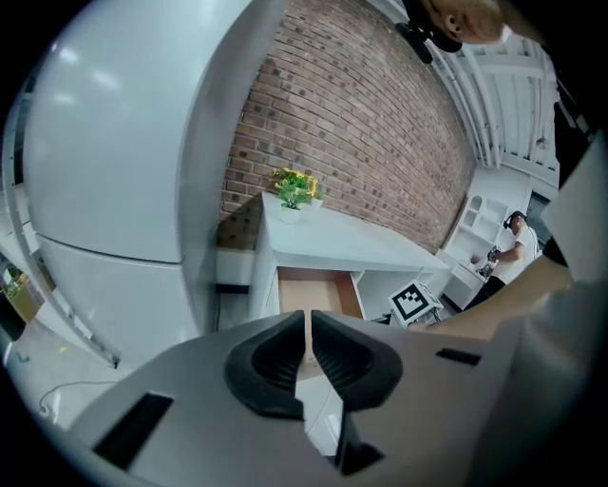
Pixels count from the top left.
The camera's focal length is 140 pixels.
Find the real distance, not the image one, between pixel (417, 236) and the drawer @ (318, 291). The straight-line distance between pixel (417, 236) and the drawer @ (318, 291) is 1688 mm.
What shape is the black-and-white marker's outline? Square.
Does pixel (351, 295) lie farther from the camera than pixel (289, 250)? Yes
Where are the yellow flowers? They are on top of the white cabinet, in front of the brick wall.
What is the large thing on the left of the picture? It is a large, glossy, pale cabinet-like appliance that looks like a refrigerator.
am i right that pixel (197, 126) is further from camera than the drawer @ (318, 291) No
